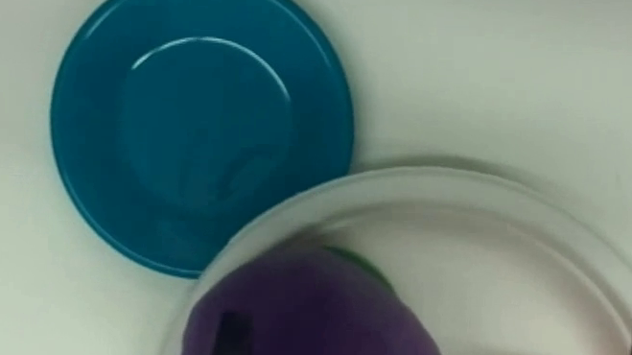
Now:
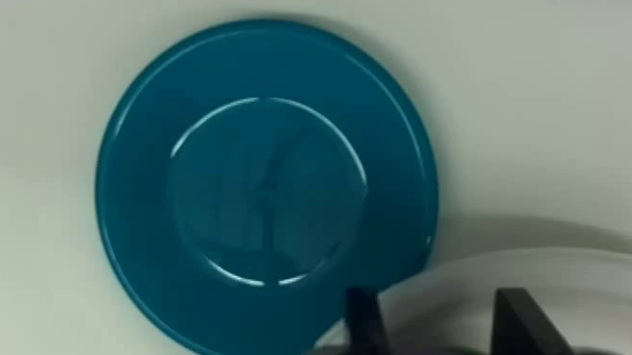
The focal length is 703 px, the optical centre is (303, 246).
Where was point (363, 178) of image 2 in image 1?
[290, 108]
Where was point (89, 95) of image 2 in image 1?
[49, 26]
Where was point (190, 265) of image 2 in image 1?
[136, 179]
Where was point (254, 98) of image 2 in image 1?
[198, 34]
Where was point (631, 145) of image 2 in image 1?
[512, 91]
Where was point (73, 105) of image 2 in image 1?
[34, 33]
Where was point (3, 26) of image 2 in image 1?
out of view
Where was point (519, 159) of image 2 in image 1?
[421, 99]
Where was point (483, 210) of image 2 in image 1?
[390, 141]
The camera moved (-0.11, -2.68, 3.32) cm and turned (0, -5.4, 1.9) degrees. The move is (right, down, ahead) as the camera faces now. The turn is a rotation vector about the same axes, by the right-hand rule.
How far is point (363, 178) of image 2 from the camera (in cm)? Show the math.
Same point in image 1: (290, 108)
Lens distortion: small
Corrected for the turn = (290, 108) rotated by (0, 5.4, -1.9) degrees = (352, 107)
Disparity in y = 107 − 178 = -71 px
Pixels from centre = 107 − 246 = -139 px
Depth = (focal length × move down − pixels from centre × move ahead) ÷ disparity = (703 × (-2.68) − (-139) × 3.32) ÷ (-71) = (-1884.04 − (-461.48)) ÷ (-71) = -1422.56 ÷ (-71) = 20.0 cm
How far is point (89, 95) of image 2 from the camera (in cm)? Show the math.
Same point in image 1: (49, 26)
Lens distortion: small
Corrected for the turn = (49, 26) rotated by (0, 5.4, -1.9) degrees = (115, 40)
Disparity in y = 40 − 95 = -55 px
Pixels from centre = 40 − 246 = -206 px
Depth = (focal length × move down − pixels from centre × move ahead) ÷ disparity = (703 × (-2.68) − (-206) × 3.32) ÷ (-55) = (-1884.04 − (-683.92)) ÷ (-55) = -1200.12 ÷ (-55) = 21.8 cm
